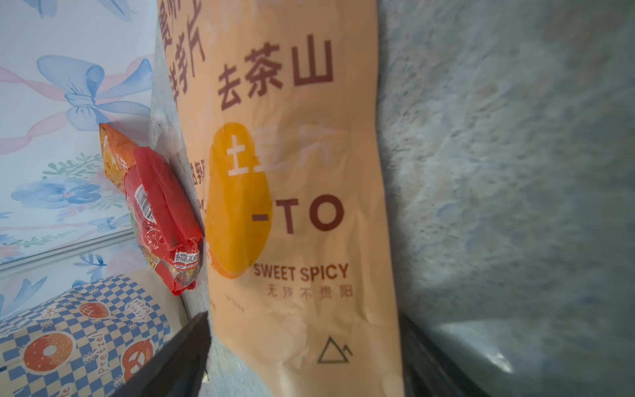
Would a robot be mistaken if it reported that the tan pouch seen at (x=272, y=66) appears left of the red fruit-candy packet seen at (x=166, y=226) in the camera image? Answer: Yes.
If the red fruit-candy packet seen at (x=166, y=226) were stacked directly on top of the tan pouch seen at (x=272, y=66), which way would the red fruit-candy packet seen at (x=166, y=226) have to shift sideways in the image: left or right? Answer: Right.
